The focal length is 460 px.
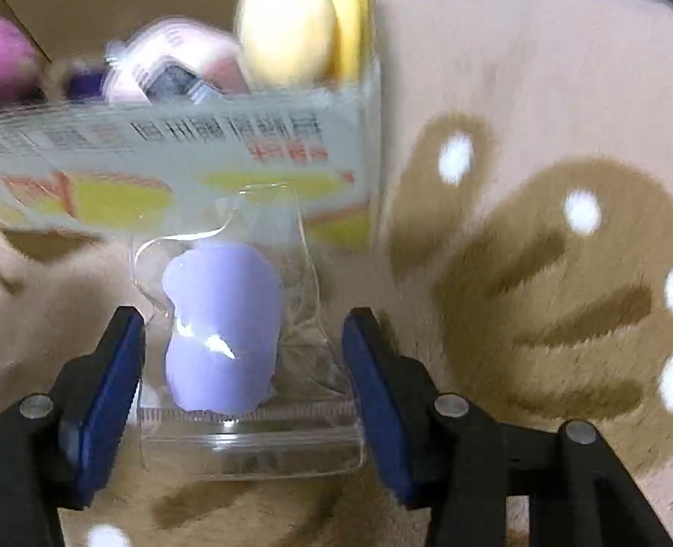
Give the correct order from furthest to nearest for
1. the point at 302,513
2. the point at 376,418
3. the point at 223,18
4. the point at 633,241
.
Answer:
the point at 223,18
the point at 633,241
the point at 302,513
the point at 376,418

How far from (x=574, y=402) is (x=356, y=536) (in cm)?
10.2

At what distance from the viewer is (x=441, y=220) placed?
0.209 meters

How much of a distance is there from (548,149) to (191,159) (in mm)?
177

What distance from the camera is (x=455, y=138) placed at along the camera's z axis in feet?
0.735

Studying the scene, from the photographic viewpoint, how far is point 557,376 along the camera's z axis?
0.177 meters

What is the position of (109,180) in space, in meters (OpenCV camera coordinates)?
(-0.089, -0.035, 0.163)

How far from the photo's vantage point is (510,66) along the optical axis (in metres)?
0.240

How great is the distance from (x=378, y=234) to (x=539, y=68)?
0.150 metres

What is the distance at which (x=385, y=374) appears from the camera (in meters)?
0.096

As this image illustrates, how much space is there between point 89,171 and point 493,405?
0.187m

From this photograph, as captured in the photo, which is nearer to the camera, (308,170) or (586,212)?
(308,170)

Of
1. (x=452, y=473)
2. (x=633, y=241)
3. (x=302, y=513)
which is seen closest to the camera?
(x=452, y=473)

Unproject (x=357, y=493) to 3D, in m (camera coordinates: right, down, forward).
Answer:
(0.012, 0.088, 0.169)

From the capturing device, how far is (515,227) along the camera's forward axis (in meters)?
0.203

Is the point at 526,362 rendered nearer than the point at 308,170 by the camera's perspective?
No

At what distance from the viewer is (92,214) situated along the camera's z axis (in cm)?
19.4

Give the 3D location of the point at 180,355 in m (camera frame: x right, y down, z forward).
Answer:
(-0.036, 0.020, 0.103)

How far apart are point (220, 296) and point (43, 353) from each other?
6.10 inches

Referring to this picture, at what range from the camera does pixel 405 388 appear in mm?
91

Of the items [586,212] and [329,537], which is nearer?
[329,537]

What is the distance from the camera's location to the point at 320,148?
5.46 inches

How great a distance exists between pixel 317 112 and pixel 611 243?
16.2 cm
